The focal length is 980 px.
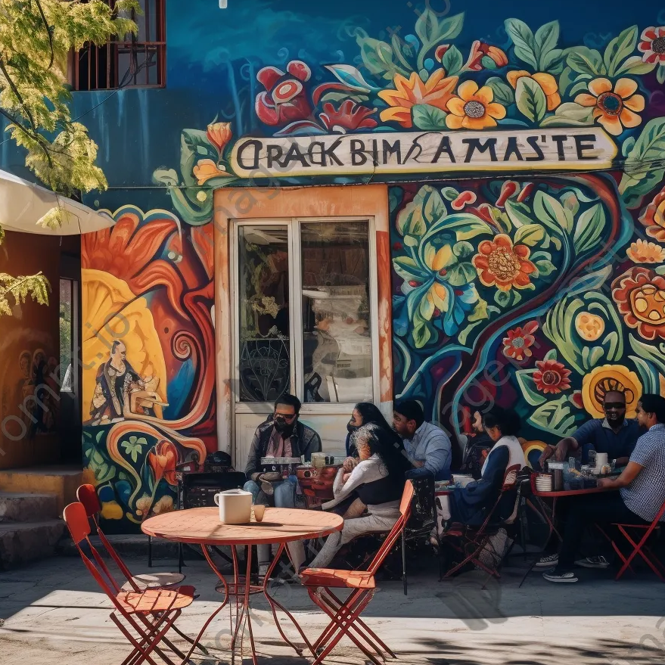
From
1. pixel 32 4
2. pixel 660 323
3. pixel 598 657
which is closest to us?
pixel 598 657

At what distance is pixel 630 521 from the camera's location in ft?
25.0

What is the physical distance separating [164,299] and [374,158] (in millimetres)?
2370

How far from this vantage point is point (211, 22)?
9345 millimetres

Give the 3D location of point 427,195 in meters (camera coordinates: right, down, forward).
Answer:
(0.88, -1.27, 9.10)

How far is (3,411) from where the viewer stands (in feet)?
31.7

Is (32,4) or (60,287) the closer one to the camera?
(32,4)

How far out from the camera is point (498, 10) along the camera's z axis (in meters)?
9.10

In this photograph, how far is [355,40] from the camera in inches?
361

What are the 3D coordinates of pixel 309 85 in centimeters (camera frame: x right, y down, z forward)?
(-22, -231, 920)

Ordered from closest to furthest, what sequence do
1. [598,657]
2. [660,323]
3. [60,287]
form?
1. [598,657]
2. [660,323]
3. [60,287]

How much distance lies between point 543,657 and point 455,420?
11.4 feet

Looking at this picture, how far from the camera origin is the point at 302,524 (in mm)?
5548

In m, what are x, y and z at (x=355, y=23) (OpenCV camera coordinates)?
(0.21, -2.89, 9.20)

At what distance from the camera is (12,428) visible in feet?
32.3

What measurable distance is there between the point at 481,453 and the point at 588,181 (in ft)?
8.74

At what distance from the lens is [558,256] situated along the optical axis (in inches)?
353

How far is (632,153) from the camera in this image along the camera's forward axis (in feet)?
29.3

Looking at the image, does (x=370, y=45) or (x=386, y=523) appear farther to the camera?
(x=370, y=45)

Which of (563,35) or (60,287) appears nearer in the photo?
(563,35)

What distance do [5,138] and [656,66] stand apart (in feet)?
20.2

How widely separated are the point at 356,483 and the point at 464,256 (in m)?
2.65

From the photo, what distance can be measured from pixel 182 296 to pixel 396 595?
3.54m
